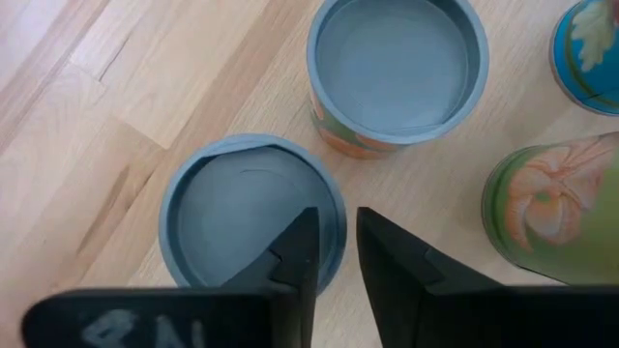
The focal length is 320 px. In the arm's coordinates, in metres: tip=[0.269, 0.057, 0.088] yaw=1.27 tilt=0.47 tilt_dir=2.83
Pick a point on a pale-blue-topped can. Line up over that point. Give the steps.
Pale-blue-topped can: pixel (585, 44)
Spot straight below the gripper: (336, 226)
Gap right in the image ≈ 0.124 m
Gap up in the image ≈ 0.084 m
Image right, in the arm's axes = (cos(yaw), sin(yaw)) = (cos(1.27), sin(1.27)) = (0.296, 0.955)
Image up, in the arm's axes = (-sin(yaw), cos(yaw)) = (-0.955, 0.296)
Move = gap right · image right + gap up · image up = 0.124 · (0.296, 0.955) + 0.084 · (-0.955, 0.296) = (-0.044, 0.143) m
New position = tip + move = (0.269, 0.057) + (-0.044, 0.143) = (0.225, 0.200) m
Distance to move = √((-0.044)² + 0.143²) = 0.150 m
Lined up to begin with (within 0.02 m)? 0.150 ≥ 0.02, so no
